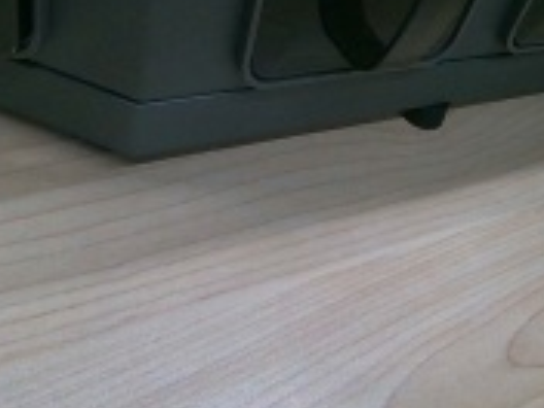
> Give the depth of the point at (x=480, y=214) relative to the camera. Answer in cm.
26.6 centimeters
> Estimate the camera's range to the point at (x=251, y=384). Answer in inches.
7.3 inches
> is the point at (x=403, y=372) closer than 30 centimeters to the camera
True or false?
true
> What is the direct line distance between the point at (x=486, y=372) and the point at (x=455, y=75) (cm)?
13.0 centimeters
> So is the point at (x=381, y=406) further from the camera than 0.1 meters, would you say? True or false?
true
